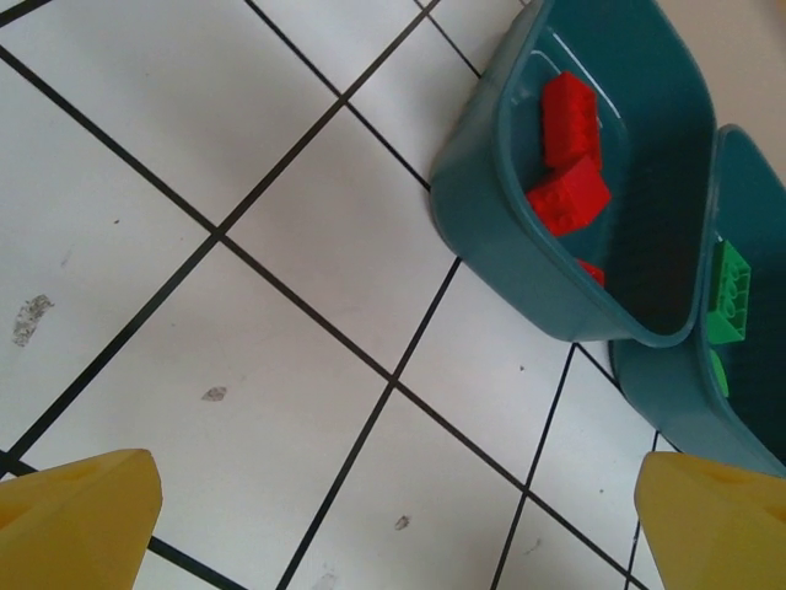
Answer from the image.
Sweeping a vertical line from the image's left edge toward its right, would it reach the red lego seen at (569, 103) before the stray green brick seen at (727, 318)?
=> yes
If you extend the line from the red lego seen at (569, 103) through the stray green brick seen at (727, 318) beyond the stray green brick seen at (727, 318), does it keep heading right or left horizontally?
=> right
